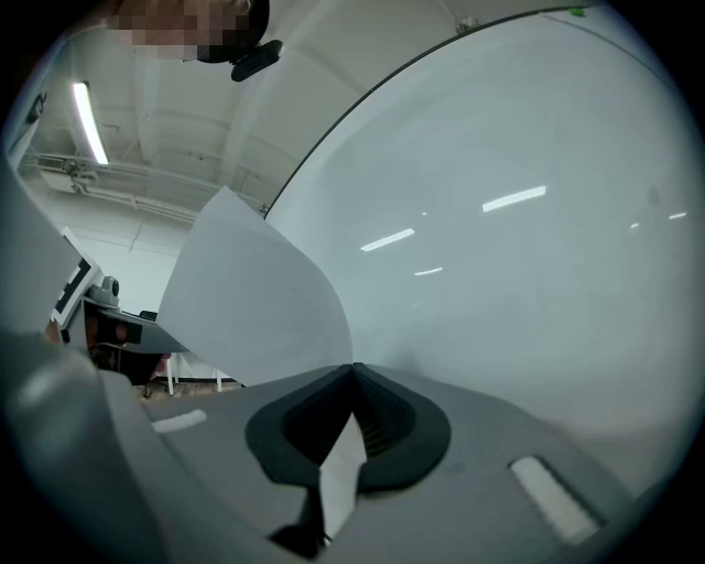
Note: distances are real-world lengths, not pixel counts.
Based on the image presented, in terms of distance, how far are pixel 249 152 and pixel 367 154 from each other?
10.638 ft

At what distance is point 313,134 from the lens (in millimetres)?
2020

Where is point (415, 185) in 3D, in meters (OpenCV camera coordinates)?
(0.061, -0.091, 0.143)

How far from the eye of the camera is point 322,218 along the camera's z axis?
0.864 ft

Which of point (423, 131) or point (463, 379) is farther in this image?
point (423, 131)

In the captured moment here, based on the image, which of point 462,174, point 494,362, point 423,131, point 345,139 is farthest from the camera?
point 345,139

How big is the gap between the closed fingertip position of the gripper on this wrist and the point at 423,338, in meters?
0.06

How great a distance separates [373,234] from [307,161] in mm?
382

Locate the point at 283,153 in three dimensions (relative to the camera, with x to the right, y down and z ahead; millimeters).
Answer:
(-1157, -2109, 2281)

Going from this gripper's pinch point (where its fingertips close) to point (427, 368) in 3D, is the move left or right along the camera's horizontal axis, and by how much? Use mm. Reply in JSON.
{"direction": "right", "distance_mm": 64}

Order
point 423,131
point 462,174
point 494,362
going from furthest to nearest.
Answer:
1. point 423,131
2. point 462,174
3. point 494,362

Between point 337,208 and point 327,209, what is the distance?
2.9 cm

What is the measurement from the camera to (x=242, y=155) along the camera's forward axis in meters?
2.14

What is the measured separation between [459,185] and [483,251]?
60mm

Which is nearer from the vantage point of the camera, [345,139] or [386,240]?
[386,240]

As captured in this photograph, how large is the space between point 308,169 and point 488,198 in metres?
0.41

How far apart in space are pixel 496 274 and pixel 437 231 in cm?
5.5

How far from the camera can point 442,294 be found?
0.11m

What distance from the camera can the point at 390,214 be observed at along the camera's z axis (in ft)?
0.53

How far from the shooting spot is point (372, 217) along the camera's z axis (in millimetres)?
178

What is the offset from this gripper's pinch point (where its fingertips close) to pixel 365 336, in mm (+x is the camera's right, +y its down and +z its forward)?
(19, 3, 51)

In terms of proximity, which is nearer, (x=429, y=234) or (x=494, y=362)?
(x=494, y=362)

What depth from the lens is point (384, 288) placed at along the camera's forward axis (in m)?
0.15

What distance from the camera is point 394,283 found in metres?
0.14

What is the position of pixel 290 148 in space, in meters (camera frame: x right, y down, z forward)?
(-1.014, -2.133, 2.197)

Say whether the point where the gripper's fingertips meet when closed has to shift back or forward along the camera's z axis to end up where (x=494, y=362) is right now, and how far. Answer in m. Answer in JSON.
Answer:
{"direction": "back", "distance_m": 0.027}

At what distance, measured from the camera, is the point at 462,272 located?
0.10m
